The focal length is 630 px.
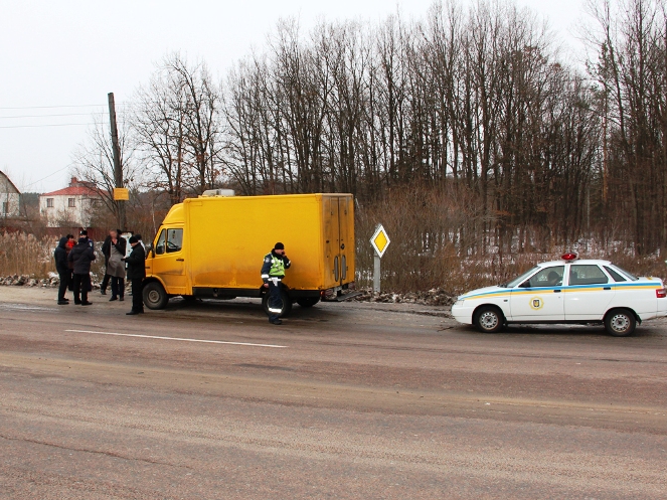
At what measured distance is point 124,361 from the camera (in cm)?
961

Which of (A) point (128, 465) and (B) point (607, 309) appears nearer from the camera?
(A) point (128, 465)

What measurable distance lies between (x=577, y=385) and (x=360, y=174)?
40.3m

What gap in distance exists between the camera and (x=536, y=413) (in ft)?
21.7

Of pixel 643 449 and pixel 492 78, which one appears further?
pixel 492 78

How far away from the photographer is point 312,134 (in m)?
47.7

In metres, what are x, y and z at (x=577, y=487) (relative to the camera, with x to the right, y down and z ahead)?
(1.79, 1.74, 4.62)

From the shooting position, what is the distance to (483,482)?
4730 millimetres

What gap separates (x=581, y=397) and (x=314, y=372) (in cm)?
348

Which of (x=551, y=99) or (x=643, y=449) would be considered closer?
(x=643, y=449)

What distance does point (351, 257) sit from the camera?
16.4m

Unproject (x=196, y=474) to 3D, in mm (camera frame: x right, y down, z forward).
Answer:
(-1065, 1747, 4926)

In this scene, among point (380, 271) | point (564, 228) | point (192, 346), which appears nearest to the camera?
point (192, 346)

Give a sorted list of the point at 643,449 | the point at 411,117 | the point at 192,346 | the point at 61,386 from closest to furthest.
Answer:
the point at 643,449
the point at 61,386
the point at 192,346
the point at 411,117

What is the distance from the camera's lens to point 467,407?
688cm

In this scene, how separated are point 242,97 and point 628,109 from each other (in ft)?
91.9

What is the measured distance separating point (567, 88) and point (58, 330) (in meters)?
44.6

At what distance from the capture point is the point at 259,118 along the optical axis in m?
49.7

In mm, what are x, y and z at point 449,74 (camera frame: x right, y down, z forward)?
(8238, -12466, 44967)

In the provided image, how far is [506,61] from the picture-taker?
43952 millimetres

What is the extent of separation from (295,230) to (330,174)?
33.8m

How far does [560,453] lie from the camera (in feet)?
17.6

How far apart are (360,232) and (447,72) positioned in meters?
26.7
